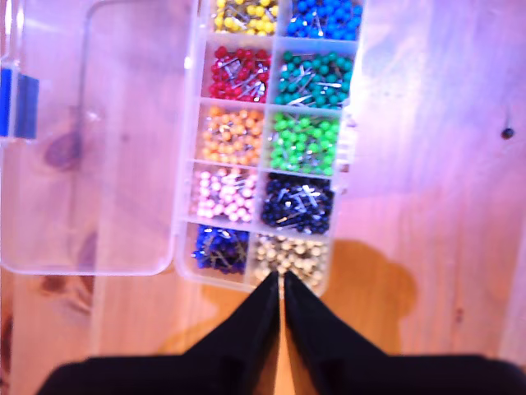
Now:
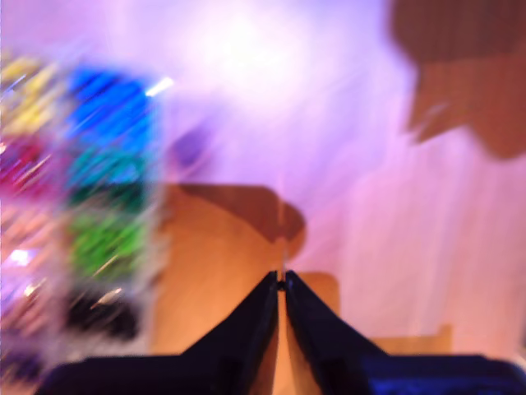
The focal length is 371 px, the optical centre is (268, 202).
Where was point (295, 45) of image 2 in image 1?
out of view
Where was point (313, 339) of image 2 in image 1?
on the gripper
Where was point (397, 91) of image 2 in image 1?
out of view
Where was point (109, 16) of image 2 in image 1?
out of view
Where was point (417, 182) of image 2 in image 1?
out of view
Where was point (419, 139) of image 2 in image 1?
out of view
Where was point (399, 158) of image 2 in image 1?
out of view
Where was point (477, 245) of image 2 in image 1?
out of view
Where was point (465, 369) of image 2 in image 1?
on the gripper
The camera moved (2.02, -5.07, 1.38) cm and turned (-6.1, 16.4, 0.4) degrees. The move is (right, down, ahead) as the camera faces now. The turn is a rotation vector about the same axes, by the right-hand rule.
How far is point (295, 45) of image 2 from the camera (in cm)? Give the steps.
In image 1: out of view, so can't triangulate
Depth ≈ 13.5 cm
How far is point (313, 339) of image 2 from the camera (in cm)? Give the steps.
In image 1: it moves with the camera, so can't triangulate
Depth ≈ 8.5 cm
